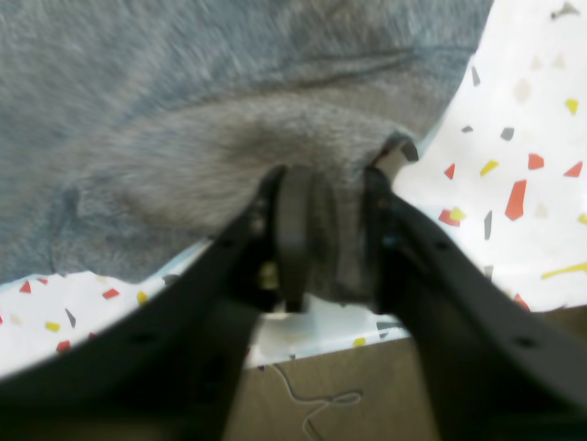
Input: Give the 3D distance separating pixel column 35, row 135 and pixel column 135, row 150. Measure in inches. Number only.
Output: 1.9
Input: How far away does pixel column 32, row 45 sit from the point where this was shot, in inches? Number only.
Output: 5.9
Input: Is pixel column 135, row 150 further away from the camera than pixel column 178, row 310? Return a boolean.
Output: true
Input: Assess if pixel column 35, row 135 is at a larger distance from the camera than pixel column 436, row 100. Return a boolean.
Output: true
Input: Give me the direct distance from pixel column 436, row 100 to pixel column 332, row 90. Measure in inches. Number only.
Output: 1.8
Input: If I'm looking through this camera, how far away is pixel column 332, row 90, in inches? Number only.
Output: 5.4
